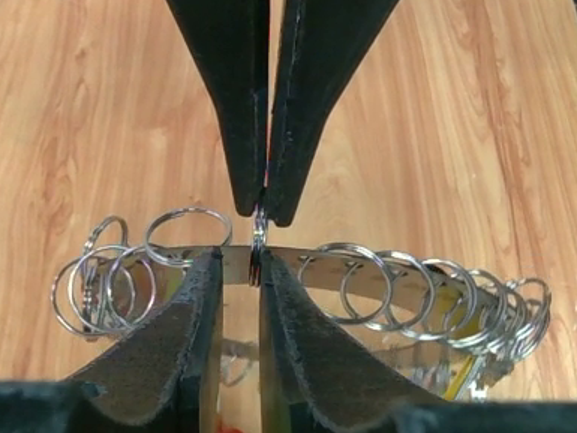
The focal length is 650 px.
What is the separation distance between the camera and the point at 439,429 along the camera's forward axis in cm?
3.4

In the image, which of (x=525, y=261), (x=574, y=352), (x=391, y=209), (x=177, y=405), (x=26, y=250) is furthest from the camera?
(x=26, y=250)

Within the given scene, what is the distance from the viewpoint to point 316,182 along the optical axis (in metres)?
0.42

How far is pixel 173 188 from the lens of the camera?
1.432 feet

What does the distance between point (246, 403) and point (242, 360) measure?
0.03 meters

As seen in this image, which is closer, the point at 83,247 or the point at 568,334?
the point at 568,334

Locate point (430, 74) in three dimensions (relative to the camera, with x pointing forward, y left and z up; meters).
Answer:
(0.446, -0.096, 0.098)

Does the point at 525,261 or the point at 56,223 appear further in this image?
the point at 56,223

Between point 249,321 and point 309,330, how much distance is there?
288 mm

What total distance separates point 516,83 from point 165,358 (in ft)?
1.31

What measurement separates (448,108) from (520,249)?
0.351 feet

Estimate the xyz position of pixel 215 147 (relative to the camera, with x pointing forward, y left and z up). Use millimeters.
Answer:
(446, 52, 48)

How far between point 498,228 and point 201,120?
0.693 ft

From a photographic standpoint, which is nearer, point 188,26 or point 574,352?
point 188,26

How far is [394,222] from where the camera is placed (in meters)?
0.40

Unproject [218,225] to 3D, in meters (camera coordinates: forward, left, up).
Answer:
(0.419, 0.046, -0.006)

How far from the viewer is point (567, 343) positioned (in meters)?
0.35

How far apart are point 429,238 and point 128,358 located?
32.3cm

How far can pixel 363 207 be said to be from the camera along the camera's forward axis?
0.41 meters

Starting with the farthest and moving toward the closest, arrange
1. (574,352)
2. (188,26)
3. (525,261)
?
(525,261) → (574,352) → (188,26)

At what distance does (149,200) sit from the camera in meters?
0.43

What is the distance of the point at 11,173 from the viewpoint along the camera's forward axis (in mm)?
464

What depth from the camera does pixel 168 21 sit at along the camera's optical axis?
510 mm
